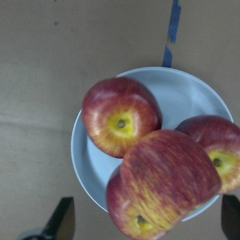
Prompt: The pale streaked apple located at 169,172 - right of the hand or not? Reply YES or NO.
Response: YES

Prompt: What is the current distance between the fingertips and the silver plate located at 190,89? In millimeters, please. Just the number.
Response: 144

Prompt: what's the forward distance to the pale streaked apple located at 169,172 from the fingertips along the tool axis
In millimeters, please. Just the number.
Response: 6

Prompt: up or down, tool frame, gripper line to the pale streaked apple located at 169,172, how far
In millimeters, please.
Response: up: 19

